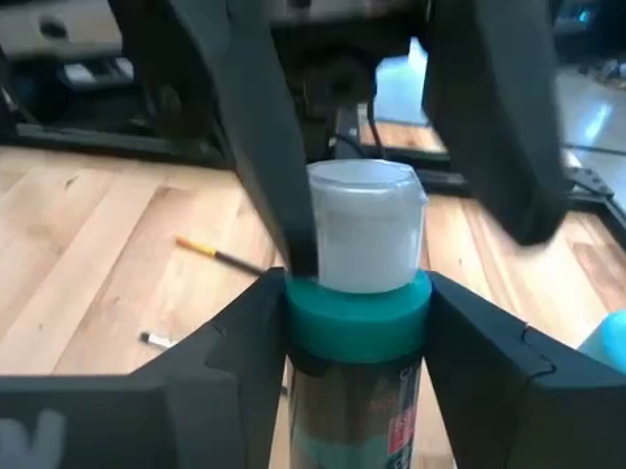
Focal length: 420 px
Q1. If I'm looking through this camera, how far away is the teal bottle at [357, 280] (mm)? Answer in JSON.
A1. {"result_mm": 83}

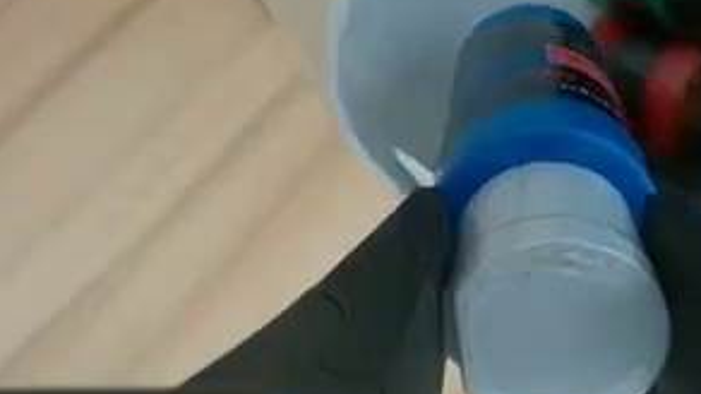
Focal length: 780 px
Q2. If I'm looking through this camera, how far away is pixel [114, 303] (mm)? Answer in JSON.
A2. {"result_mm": 206}

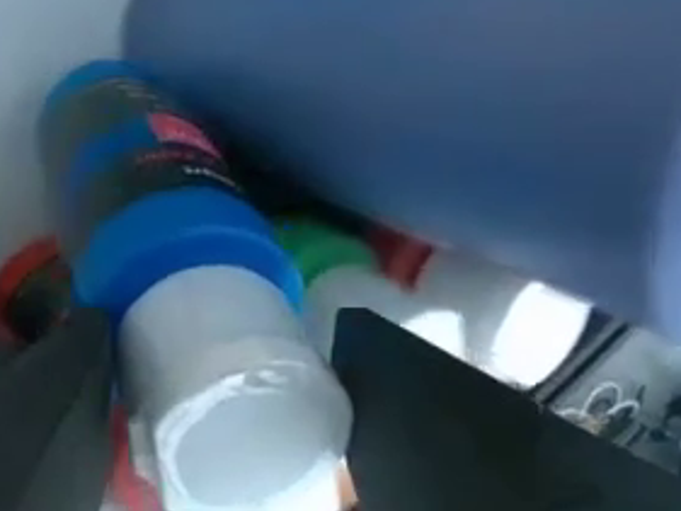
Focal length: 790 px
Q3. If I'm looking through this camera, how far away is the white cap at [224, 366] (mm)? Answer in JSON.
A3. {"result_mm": 88}

